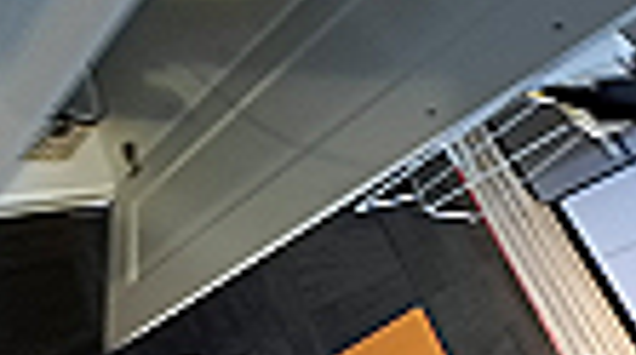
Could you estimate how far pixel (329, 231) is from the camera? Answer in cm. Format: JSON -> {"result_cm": 187.0}
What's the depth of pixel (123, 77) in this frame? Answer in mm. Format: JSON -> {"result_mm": 1161}
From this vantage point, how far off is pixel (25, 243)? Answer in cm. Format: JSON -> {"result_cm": 112.2}
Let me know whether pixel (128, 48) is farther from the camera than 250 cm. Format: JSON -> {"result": false}
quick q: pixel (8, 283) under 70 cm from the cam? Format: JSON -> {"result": false}
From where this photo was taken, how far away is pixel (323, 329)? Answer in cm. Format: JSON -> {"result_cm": 160.5}
